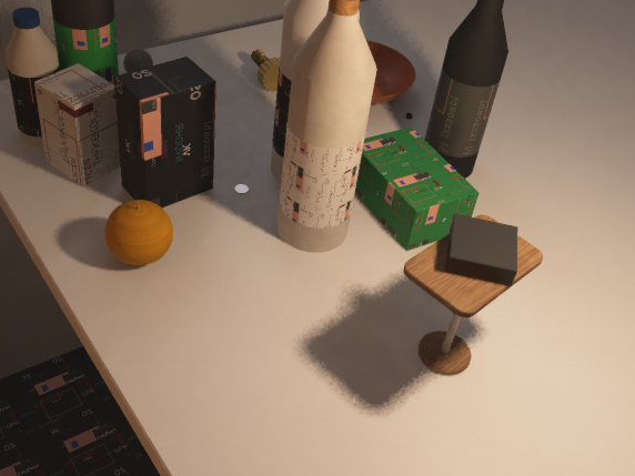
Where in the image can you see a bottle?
(28, 69)

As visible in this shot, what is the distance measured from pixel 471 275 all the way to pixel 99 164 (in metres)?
0.509

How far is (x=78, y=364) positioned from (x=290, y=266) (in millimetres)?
1039

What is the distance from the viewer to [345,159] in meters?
0.883

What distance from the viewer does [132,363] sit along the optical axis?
2.689 feet

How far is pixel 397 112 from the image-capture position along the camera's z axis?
1217mm

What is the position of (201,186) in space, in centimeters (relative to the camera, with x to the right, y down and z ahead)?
(-14.7, -6.5, 102.0)

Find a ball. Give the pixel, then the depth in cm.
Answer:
[137, 60], 117.6 cm

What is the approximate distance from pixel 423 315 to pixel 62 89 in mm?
499

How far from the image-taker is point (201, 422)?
77.7cm

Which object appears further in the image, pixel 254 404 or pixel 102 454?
pixel 102 454

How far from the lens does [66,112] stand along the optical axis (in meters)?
0.949

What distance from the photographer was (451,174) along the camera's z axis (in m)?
1.006

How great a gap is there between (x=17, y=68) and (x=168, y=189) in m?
0.235

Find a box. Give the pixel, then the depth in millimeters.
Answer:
(482, 250), 756 millimeters

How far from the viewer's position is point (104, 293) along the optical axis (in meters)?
0.885

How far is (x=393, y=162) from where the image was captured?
1.011 m

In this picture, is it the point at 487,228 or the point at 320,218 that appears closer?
the point at 487,228

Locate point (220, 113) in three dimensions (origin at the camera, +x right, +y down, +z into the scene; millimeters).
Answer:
(-140, -179, 1163)

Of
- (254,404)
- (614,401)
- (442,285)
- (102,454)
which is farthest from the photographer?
(102,454)
